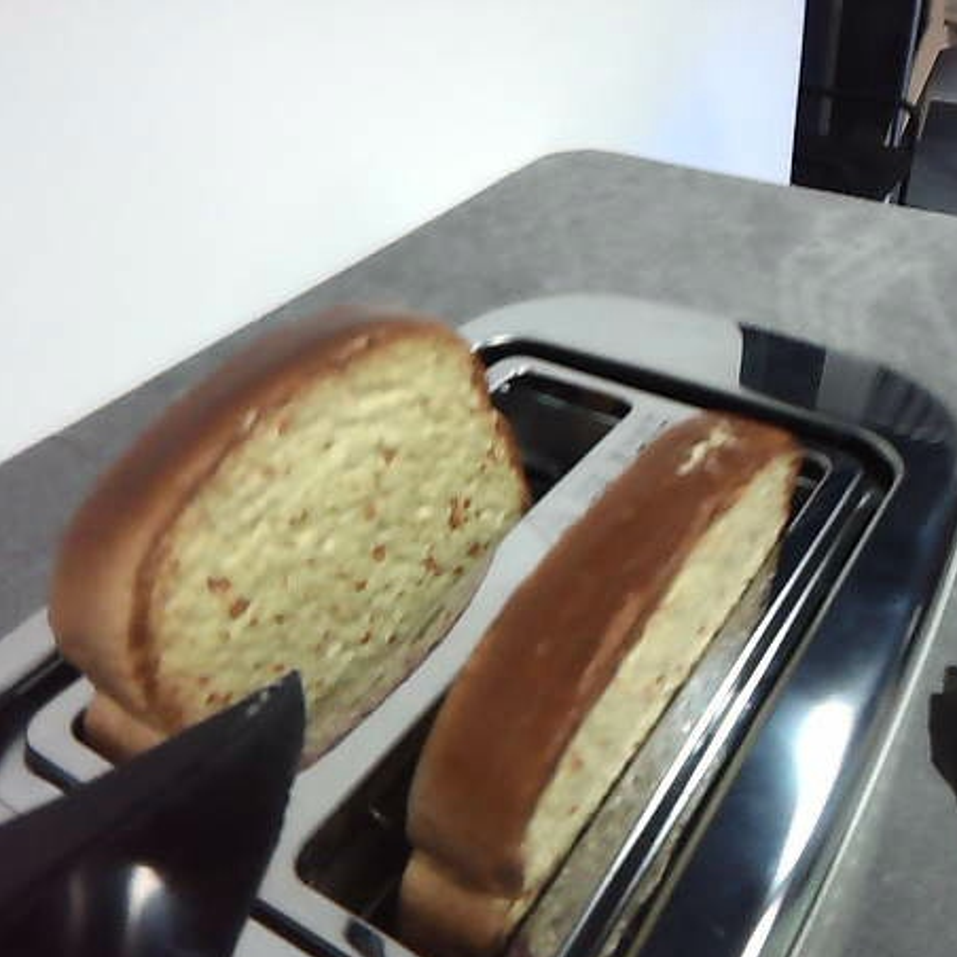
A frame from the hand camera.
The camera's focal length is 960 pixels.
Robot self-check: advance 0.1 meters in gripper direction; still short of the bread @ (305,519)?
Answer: No.
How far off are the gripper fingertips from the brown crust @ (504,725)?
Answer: 0.016 meters.
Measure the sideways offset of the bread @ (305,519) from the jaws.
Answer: Left: 0.061 meters.
